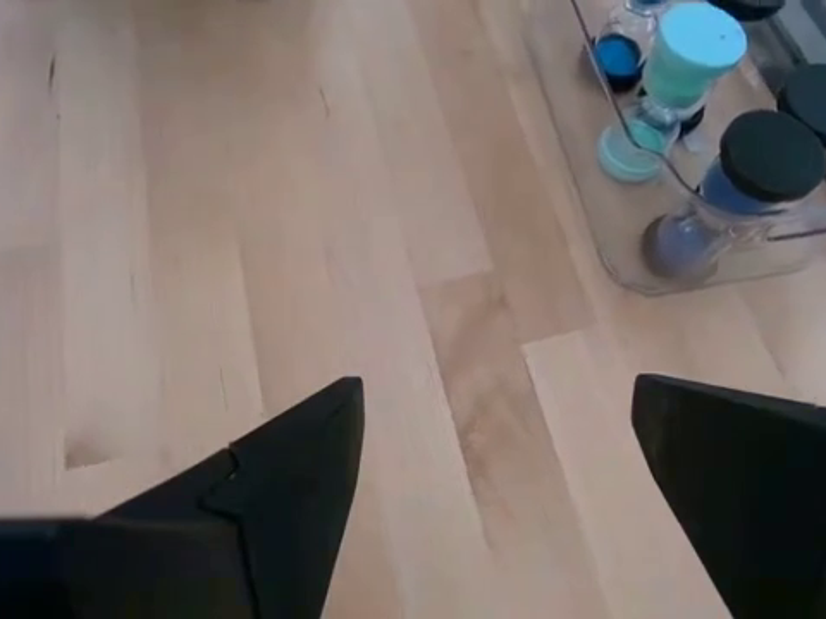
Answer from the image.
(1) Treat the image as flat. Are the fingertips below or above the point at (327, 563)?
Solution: In the image, the fingertips are above the point at (327, 563).
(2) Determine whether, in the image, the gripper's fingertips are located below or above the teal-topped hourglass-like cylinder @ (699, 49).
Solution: The gripper's fingertips appear below the teal-topped hourglass-like cylinder @ (699, 49) in the image.
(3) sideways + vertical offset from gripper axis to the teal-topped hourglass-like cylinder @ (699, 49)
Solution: It's 11.0 centimeters right and 7.9 centimeters up in the gripper's frame.
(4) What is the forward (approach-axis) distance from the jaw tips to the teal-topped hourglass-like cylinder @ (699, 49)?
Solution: Estimated 20.5 centimeters.
